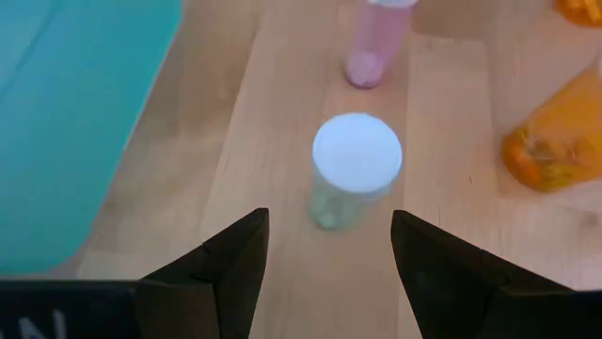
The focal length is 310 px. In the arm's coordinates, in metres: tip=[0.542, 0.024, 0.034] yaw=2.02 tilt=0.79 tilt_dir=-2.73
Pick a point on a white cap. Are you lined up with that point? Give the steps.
White cap: at (356, 152)
Going straight down, the gripper lands at: (332, 225)
Gap right in the picture ≈ 0.005 m
Gap up in the picture ≈ 0.014 m
Picture right, in the arm's axes = (cos(yaw), sin(yaw)) = (cos(2.02), sin(2.02)) = (-0.434, 0.901)
Picture up, in the arm's axes = (-sin(yaw), cos(yaw)) = (-0.901, -0.434)
Move = gap right · picture right + gap up · picture up = 0.005 · (-0.434, 0.901) + 0.014 · (-0.901, -0.434) = (-0.015, -0.002) m
New position = tip + move = (0.542, 0.024) + (-0.015, -0.002) = (0.527, 0.022) m
Length of the move = √((-0.015)² + (-0.002)²) = 0.015 m
Lined up (within 0.02 m)? 0.015 < 0.02, so yes
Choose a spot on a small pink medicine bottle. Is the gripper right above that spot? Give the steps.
Small pink medicine bottle: at (383, 20)
Going straight down, the gripper lands at: (332, 225)
Gap right in the picture ≈ 0.023 m
Gap up in the picture ≈ 0.084 m
Picture right, in the arm's axes = (cos(yaw), sin(yaw)) = (cos(2.02), sin(2.02)) = (-0.434, 0.901)
Picture up, in the arm's axes = (-sin(yaw), cos(yaw)) = (-0.901, -0.434)
Move = gap right · picture right + gap up · picture up = 0.023 · (-0.434, 0.901) + 0.084 · (-0.901, -0.434) = (-0.086, -0.016) m
New position = tip + move = (0.542, 0.024) + (-0.086, -0.016) = (0.456, 0.008) m
Length of the move = √((-0.086)² + (-0.016)²) = 0.087 m
Lined up (within 0.02 m)? 0.087 ≥ 0.02, so no
